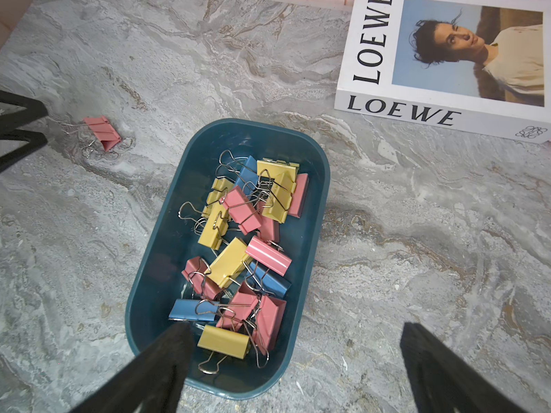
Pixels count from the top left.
Between the binder clips and the book, the end effector is closest to the binder clips.
The lateral shift required before the jaws line up with the storage box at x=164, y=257 is 5.8in left.
The forward distance from the fingertips along the gripper's pointing direction to the storage box is 5.4in.
